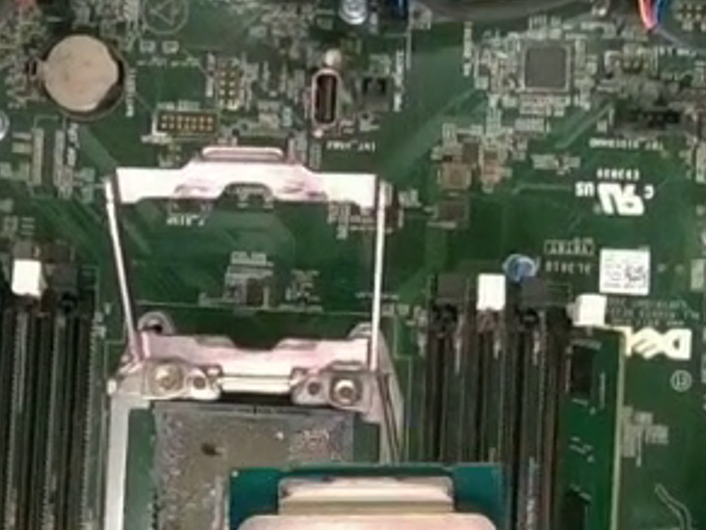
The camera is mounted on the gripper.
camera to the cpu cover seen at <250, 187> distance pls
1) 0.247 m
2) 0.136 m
1) 0.247 m
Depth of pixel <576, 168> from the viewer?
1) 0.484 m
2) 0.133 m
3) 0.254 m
3) 0.254 m
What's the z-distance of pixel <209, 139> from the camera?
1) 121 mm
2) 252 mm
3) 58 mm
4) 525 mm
2) 252 mm
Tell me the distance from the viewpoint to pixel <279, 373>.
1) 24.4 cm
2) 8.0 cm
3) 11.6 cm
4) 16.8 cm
1) 24.4 cm
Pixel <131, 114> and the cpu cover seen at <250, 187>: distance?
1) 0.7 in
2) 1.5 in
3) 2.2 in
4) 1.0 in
2) 1.5 in
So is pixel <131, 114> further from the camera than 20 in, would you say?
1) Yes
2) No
2) No
